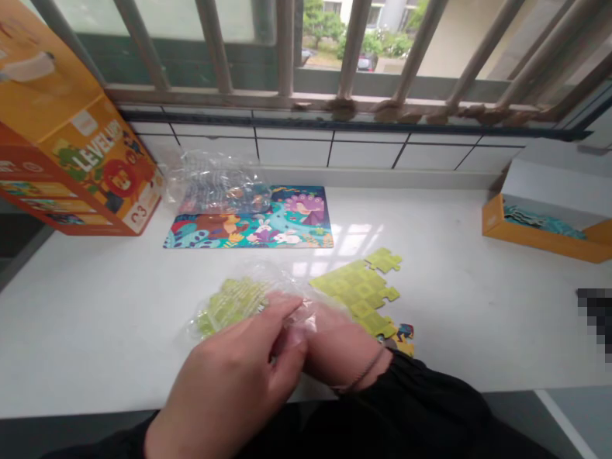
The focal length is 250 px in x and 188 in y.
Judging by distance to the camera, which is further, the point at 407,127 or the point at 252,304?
the point at 407,127

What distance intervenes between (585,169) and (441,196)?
0.26m

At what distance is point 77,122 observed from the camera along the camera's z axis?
338 mm

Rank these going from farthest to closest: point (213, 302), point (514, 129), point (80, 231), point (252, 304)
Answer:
point (514, 129) → point (80, 231) → point (213, 302) → point (252, 304)

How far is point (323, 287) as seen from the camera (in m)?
0.40

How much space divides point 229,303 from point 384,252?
0.30 meters

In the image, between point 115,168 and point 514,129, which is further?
point 514,129

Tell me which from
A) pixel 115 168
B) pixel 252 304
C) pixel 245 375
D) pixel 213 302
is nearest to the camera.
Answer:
pixel 245 375

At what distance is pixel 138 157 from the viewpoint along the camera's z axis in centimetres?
47.2

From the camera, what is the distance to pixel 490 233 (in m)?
0.51

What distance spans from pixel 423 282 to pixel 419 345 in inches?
5.33

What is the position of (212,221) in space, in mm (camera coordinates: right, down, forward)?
(-185, -20, 501)

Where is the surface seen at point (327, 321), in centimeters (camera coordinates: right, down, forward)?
(2.2, 12.3, 23.8)

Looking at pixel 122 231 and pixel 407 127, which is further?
pixel 407 127

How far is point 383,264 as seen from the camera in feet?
1.45

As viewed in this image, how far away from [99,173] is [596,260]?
891mm

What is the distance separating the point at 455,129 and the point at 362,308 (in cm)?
48.7

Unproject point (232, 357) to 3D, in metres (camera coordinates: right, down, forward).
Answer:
(-0.053, 0.123, 0.172)

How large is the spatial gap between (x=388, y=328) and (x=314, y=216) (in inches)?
12.14

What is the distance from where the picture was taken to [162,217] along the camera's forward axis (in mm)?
498

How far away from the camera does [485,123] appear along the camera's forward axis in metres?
0.49

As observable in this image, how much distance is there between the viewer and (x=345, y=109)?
456 millimetres

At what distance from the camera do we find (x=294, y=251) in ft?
1.50
